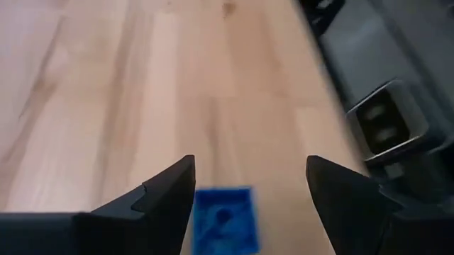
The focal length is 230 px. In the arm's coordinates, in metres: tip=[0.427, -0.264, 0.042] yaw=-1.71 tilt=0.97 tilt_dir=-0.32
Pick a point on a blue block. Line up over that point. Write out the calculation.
Blue block: at (223, 219)
Where the gripper would land: (230, 194)
Error right in the image ≈ -0.003 m
Error up in the image ≈ -0.015 m
Image right, in the arm's axes = (cos(yaw), sin(yaw)) = (cos(-1.71), sin(-1.71)) = (-0.139, -0.990)
Image up, in the arm's axes = (-sin(yaw), cos(yaw)) = (0.990, -0.139)
Move = error right × image right + error up × image up = -0.003 × (-0.139, -0.990) + (-0.015) × (0.990, -0.139) = (-0.014, 0.005) m
Goal = tip + move = (0.427, -0.264) + (-0.014, 0.005) = (0.413, -0.259) m
Length of the move = √((-0.014)² + 0.005²) = 0.015 m
Lined up before the move (within 0.02 m)? 0.015 < 0.02, so yes
